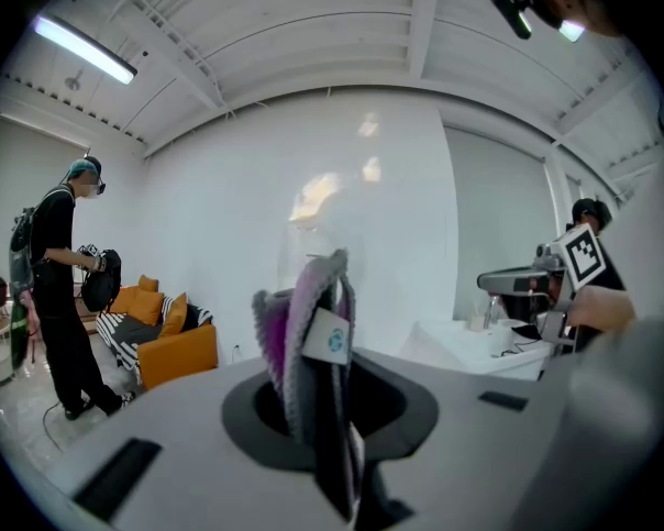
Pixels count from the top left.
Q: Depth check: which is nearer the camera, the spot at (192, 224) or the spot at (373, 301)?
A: The spot at (373, 301).
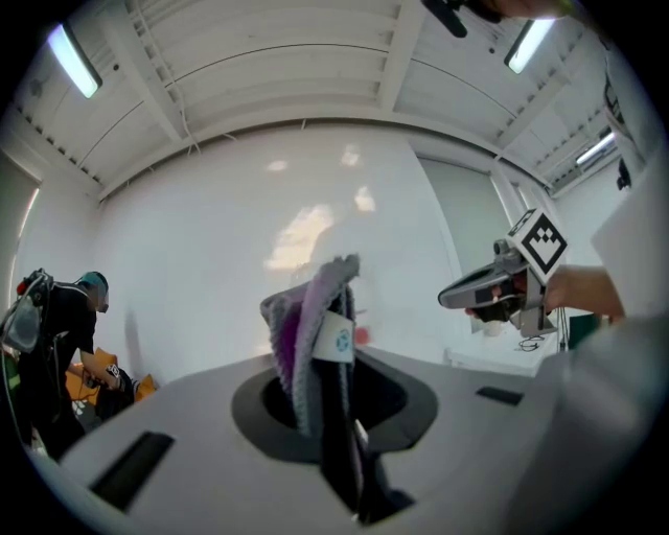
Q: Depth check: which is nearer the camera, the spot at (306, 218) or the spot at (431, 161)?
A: The spot at (306, 218).
